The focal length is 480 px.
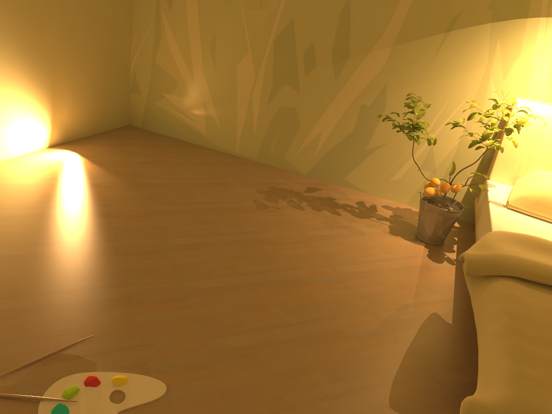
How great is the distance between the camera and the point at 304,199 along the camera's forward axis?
10.5 ft

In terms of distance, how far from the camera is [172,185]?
307cm

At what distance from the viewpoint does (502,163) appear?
2940 millimetres

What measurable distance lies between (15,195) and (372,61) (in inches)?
91.9

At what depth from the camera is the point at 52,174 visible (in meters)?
2.91

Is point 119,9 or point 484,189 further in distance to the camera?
point 119,9

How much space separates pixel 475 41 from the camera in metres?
2.95

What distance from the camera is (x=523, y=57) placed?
2886 mm

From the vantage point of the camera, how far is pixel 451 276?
8.44 ft

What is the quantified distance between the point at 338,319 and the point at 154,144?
2287mm

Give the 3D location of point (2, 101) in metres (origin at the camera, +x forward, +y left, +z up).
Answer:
(2.86, 1.63, 0.63)

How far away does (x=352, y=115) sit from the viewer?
3370mm

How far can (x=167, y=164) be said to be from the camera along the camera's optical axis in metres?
3.39

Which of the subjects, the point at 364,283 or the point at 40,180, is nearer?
the point at 364,283

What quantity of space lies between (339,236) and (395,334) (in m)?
0.85

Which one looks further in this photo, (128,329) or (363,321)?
(363,321)

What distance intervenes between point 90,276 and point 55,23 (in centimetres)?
188

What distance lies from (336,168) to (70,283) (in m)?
2.12

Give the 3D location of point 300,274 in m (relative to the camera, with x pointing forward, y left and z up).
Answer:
(2.34, -0.12, -0.33)

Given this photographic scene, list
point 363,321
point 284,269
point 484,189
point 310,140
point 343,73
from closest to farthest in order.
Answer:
point 363,321 < point 284,269 < point 484,189 < point 343,73 < point 310,140

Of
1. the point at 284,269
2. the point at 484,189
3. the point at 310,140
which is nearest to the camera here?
the point at 284,269

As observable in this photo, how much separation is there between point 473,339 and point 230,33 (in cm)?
260

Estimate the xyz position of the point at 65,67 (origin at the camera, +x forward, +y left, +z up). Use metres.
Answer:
(3.24, 1.43, 0.94)
